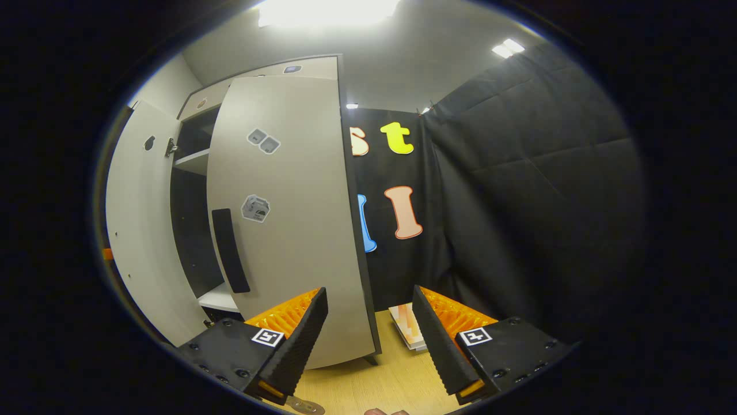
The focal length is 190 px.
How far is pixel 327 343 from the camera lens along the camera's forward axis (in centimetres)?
32.0

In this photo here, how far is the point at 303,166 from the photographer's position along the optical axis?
31.4 centimetres

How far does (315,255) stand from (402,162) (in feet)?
3.008

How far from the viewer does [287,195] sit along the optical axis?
30.4cm

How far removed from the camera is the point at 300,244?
1.020 feet

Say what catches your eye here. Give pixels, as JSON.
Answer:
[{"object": "cabinet", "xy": [193, 190]}]

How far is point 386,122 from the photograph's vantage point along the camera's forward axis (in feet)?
3.658

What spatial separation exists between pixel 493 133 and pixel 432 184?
0.536 metres

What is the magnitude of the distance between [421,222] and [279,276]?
864mm

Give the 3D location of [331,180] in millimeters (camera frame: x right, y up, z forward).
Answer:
(-69, 66, 331)

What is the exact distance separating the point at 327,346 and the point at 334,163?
0.471 meters

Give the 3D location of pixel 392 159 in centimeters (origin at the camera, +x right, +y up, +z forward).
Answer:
(14.2, 35.3, 105.0)

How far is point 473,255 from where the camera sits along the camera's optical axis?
0.830 m

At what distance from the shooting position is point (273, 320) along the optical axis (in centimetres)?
8.2

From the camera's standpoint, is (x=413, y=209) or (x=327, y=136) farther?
(x=413, y=209)

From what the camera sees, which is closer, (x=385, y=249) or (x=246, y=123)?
(x=246, y=123)

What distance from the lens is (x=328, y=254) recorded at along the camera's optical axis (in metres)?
0.327

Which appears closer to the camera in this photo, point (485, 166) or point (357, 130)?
point (485, 166)
